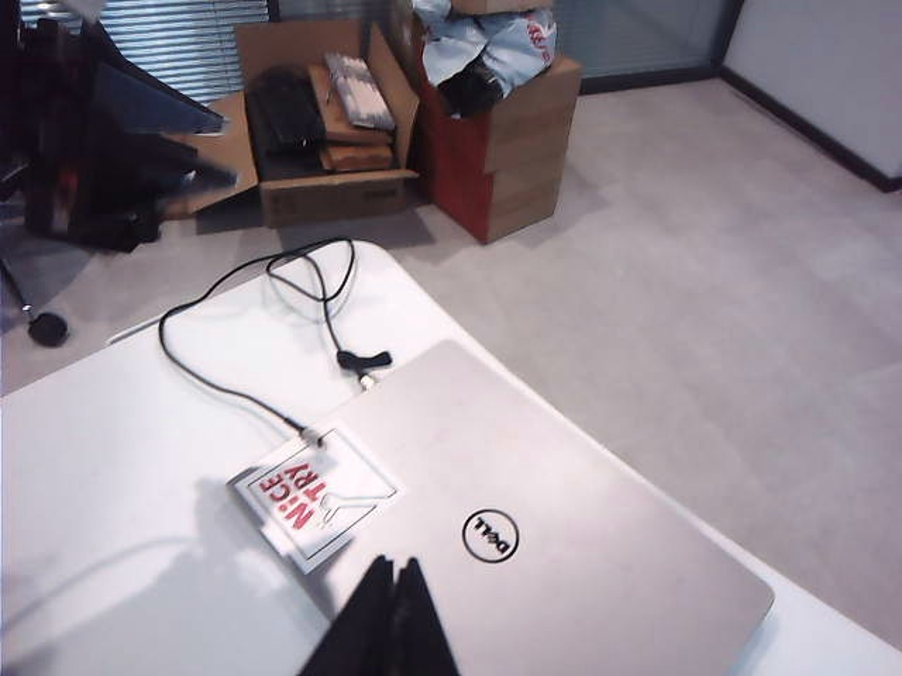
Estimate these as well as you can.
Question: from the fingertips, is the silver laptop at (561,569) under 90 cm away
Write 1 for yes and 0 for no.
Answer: 1

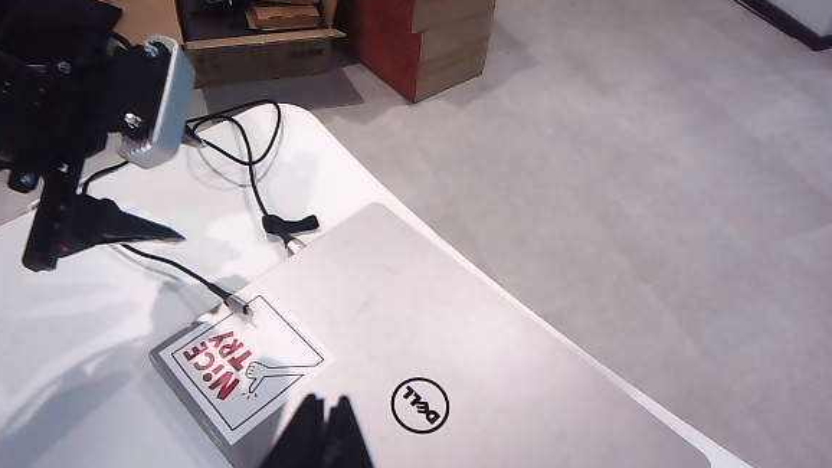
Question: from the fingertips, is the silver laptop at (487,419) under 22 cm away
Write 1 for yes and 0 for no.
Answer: 0

